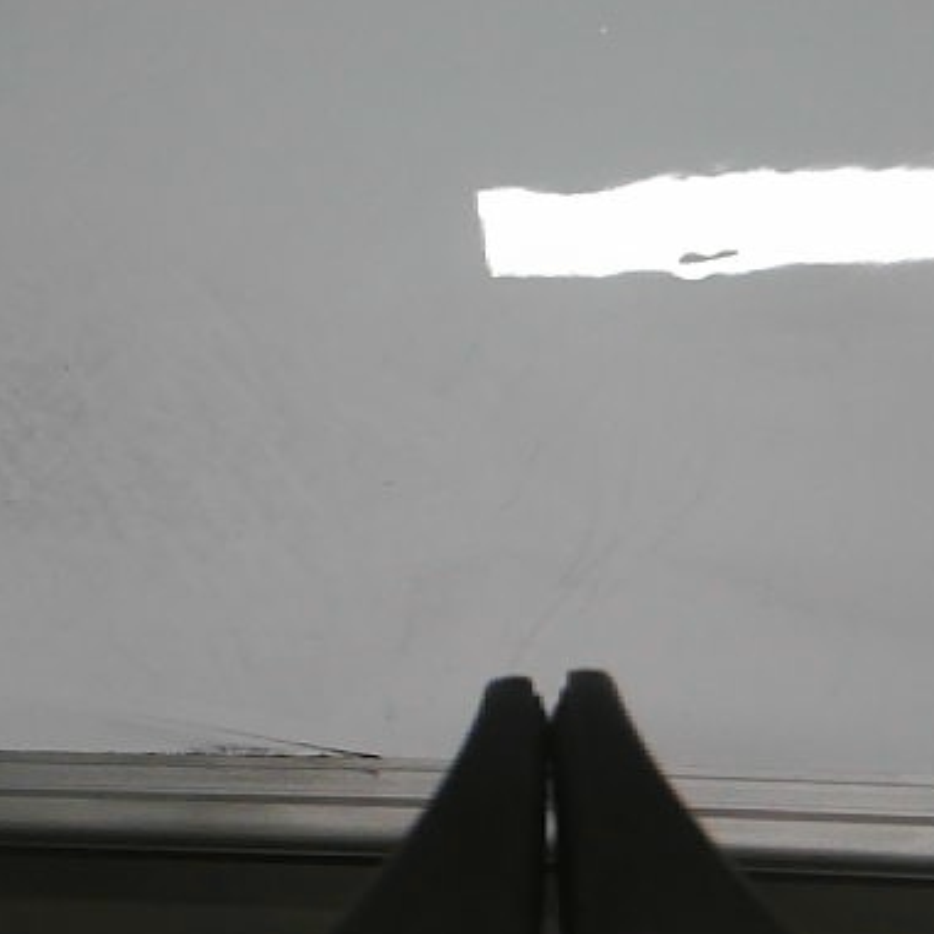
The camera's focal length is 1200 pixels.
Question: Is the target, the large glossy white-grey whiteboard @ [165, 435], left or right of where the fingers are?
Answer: It's left for the large glossy white-grey whiteboard @ [165, 435].

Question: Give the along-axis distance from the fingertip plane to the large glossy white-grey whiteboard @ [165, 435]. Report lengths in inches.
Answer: Approx. 8.2 inches.

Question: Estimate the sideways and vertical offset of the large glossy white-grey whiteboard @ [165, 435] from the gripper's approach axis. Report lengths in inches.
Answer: The in-plane displacement from the gripper axis to the large glossy white-grey whiteboard @ [165, 435] amounts to 4.0 inches to the left and 1.7 inches down.

